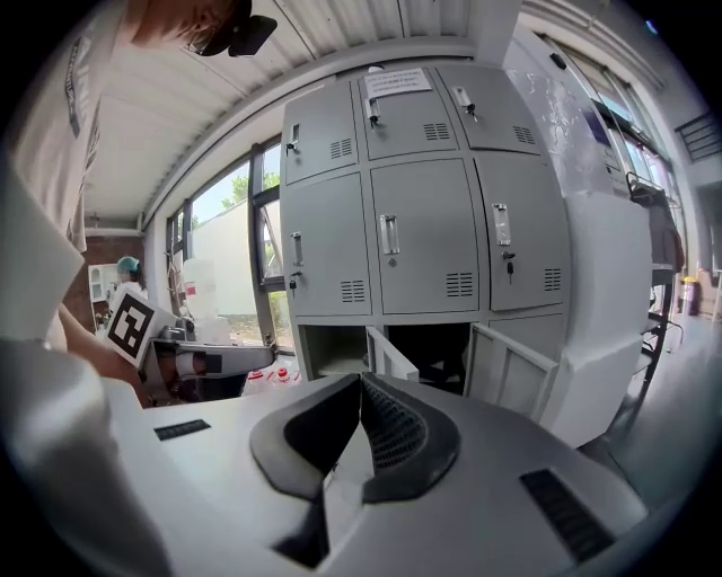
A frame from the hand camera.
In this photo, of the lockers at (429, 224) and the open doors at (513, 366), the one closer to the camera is the open doors.
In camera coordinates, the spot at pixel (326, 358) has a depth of sixty-nine centimetres.
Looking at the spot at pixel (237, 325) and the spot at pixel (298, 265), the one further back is the spot at pixel (237, 325).
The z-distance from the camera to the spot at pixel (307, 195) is forty-nine centimetres.
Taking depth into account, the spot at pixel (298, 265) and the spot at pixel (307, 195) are twenty-three centimetres apart.
